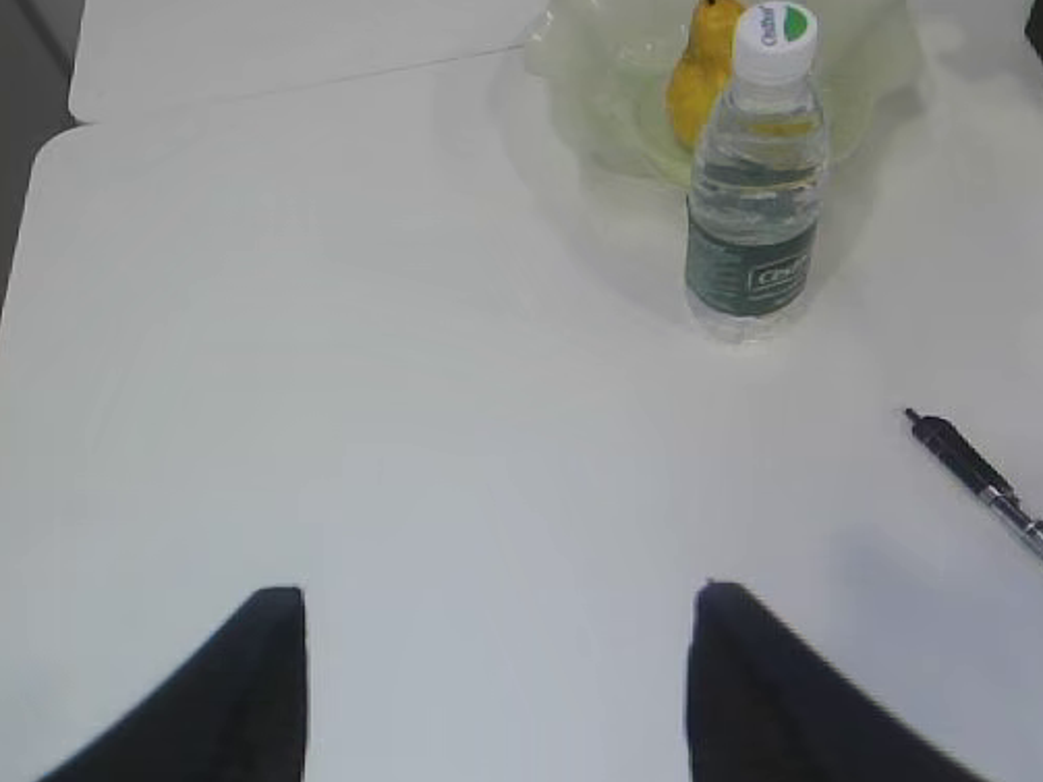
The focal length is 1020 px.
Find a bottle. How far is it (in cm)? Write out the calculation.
Position in the image: (762, 152)
Opposite edges: (696, 160), (824, 181)
Size in the image = √((824 - 696)² + (181 - 160)²) = 130 px
Real size ≈ 5.6 cm
Distance from the camera = focal length · real size / size in the image = 1020 · 5.6 / 130 = 43.9 cm
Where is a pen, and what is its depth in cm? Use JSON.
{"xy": [934, 432], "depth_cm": 47.9}
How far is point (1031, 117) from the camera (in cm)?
58.4
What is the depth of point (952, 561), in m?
0.45
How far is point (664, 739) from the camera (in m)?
0.43
